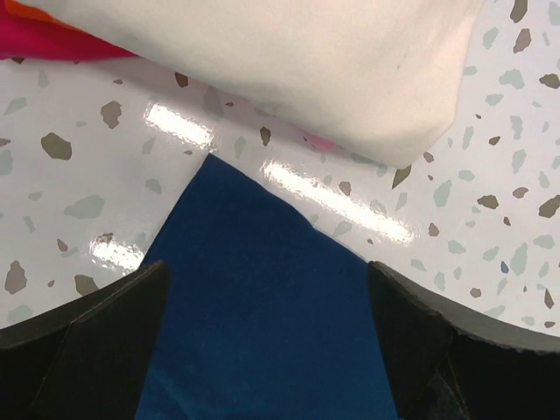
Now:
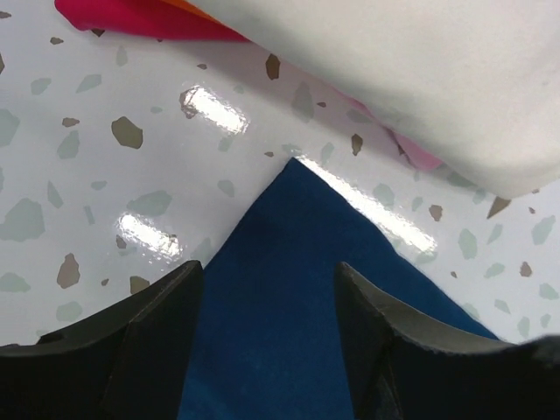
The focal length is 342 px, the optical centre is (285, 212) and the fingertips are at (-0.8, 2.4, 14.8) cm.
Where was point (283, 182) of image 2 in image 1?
[203, 175]
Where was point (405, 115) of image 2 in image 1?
[278, 104]
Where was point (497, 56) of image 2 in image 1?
[341, 48]
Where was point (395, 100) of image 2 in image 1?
[263, 91]
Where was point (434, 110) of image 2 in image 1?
[299, 97]
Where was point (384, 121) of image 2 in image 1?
[265, 110]
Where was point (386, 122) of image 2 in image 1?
[266, 111]
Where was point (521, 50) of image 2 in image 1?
[364, 41]
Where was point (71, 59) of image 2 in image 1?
out of view
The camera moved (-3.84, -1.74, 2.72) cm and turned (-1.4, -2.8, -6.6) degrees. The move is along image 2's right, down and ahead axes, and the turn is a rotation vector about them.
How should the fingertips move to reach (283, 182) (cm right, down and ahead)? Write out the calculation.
Match in image 1: (203, 175)
Lens distortion: small
Corrected for the turn = (203, 175) rotated by (1.4, 2.8, 6.6) degrees = (225, 159)
Shift in x = 225 - 283 = -58 px
Pixels from centre = 225 - 285 = -60 px
Depth = (focal length * move right - pixels from centre * move ahead) / shift = (342 * (-3.84) - (-60) * 2.72) / (-58) = (-1313.28 - (-163.2)) / (-58) = -1150.08 / (-58) = 19.8 cm
Right of the camera = (x - centre x) * depth / focal length = (283 - 285) * 19.8 / 342 = -0.1 cm
Down from the camera = (y - centre y) * depth / focal length = (182 - 212) * 19.8 / 342 = -1.7 cm
Offset = (right, down, depth) - fingertips = (-0.1, -1.7, 19.8) - (-0.8, 2.4, 14.8) = (0.7, -4.1, 5.0) cm
Is that point where the fingertips would close? no
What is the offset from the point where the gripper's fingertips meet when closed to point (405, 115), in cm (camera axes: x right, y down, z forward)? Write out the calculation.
Match in image 1: (278, 104)
Lens distortion: small
Corrected for the turn = (278, 104) rotated by (1.4, 2.8, 6.6) degrees = (308, 96)
Shift in x = 308 - 405 = -97 px
Pixels from centre = 308 - 285 = 23 px
Depth = (focal length * move right - pixels from centre * move ahead) / shift = (342 * (-3.84) - 23 * 2.72) / (-97) = (-1313.28 - 62.56) / (-97) = -1375.84 / (-97) = 14.2 cm
Right of the camera = (x - centre x) * depth / focal length = (405 - 285) * 14.2 / 342 = 5.0 cm
Down from the camera = (y - centre y) * depth / focal length = (115 - 212) * 14.2 / 342 = -4.0 cm
Offset = (right, down, depth) - fingertips = (5.0, -4.0, 14.2) - (-0.8, 2.4, 14.8) = (5.8, -6.4, -0.6) cm
Is that point where the fingertips would close? no
